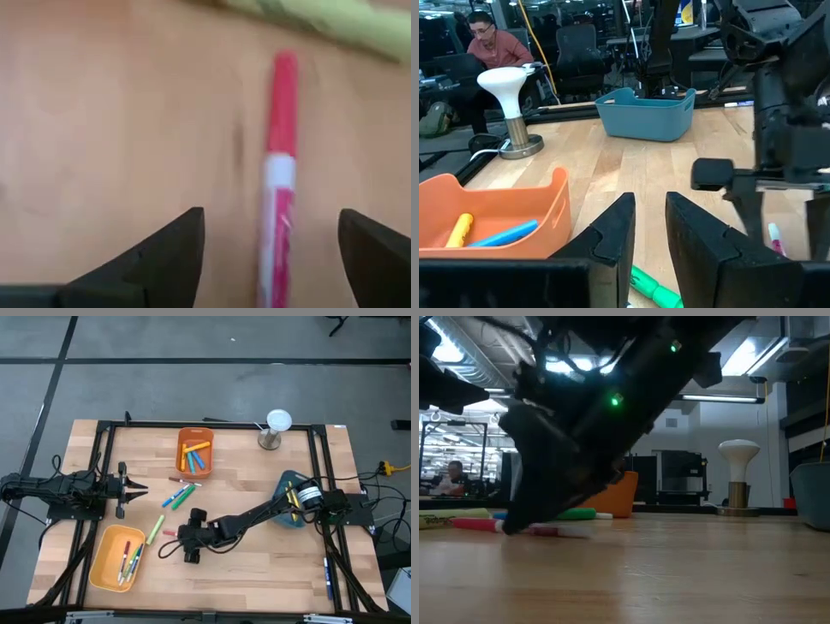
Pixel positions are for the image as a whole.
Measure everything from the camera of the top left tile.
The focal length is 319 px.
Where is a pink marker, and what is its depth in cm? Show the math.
Pixel: (277, 165)
Opposite edges: (261, 200), (293, 202)
Apparent size = √((293 - 261)² + (202 - 200)²) = 32 px
Real size ≈ 1.2 cm
Depth = focal length · real size / apparent size = 319 · 1.2 / 32 = 12.0 cm
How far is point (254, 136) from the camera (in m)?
0.131
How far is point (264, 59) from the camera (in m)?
0.144
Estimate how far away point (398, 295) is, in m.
0.072
